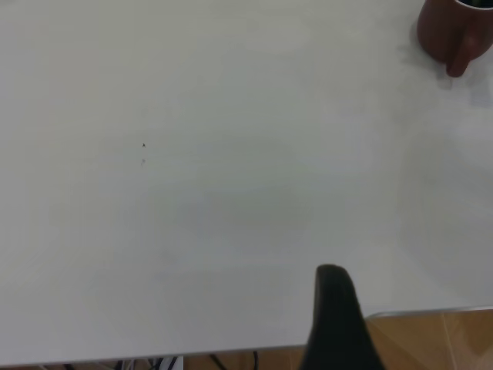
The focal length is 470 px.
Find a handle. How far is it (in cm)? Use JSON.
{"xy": [456, 67], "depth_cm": 55.8}
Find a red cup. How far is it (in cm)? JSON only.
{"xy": [454, 30], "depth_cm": 54.2}
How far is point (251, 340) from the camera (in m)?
0.46
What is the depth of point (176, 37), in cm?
62.9
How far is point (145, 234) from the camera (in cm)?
51.4
